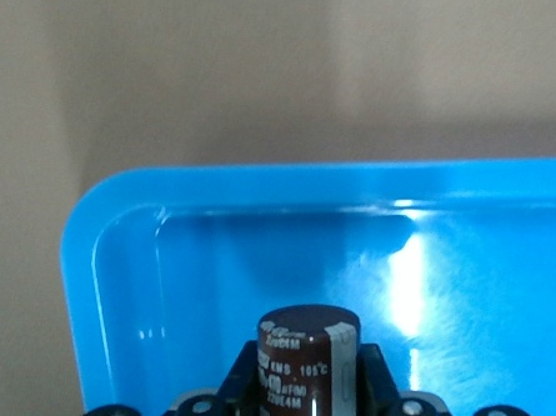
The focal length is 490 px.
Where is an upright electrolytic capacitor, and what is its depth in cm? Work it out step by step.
Position in the image: (301, 371)
Opposite edges: (260, 401), (356, 401)
Size in pixels = 356 - 260 = 96 px
Real size ≈ 2.7 cm
Distance from the camera = focal length × real size / size in pixels = 490 × 2.7 / 96 = 13.8 cm
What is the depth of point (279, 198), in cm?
16.7
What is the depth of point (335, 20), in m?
0.185
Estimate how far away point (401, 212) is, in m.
0.200
